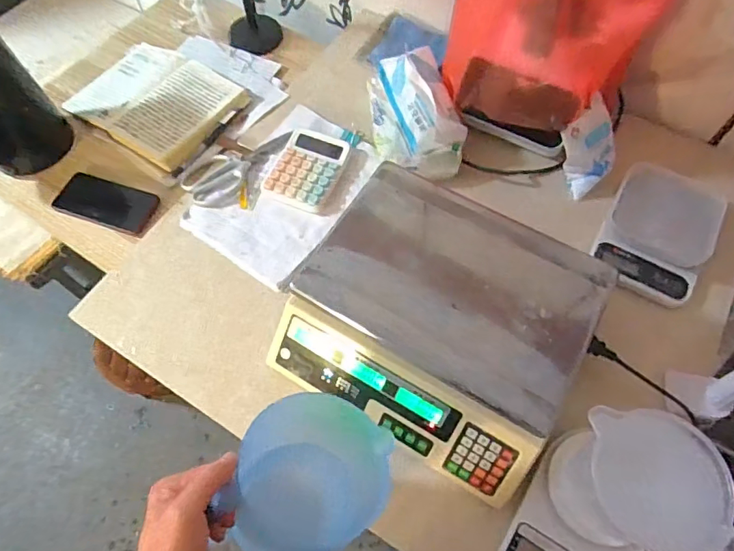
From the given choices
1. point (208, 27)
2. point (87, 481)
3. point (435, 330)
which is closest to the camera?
point (435, 330)

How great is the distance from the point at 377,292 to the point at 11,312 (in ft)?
4.767

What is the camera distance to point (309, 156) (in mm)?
795

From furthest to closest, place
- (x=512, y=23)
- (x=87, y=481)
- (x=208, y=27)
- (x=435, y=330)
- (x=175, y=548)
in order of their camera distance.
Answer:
(x=87, y=481) → (x=208, y=27) → (x=512, y=23) → (x=435, y=330) → (x=175, y=548)

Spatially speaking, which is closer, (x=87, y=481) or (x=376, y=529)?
(x=376, y=529)

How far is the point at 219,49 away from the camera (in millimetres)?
942

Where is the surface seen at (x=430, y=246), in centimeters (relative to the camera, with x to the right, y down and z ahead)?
(8.2, -3.8, 63.3)

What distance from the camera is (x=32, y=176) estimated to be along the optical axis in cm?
83.7

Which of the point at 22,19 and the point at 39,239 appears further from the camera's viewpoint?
the point at 22,19

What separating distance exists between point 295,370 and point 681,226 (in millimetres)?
582

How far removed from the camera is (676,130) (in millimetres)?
850

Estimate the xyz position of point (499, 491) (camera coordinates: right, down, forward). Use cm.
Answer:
(15.2, 24.8, 56.0)

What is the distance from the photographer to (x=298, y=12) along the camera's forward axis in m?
1.111

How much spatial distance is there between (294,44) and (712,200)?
791 millimetres

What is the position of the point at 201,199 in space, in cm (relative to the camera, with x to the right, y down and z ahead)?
(-26.6, -12.3, 78.9)

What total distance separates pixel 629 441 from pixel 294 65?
865mm

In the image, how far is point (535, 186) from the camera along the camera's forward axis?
2.671 feet

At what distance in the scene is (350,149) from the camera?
82.2 cm

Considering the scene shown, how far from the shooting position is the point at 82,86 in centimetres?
94.1

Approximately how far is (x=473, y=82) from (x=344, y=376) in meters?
0.483

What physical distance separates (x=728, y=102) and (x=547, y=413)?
0.603m

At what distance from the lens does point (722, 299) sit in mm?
690
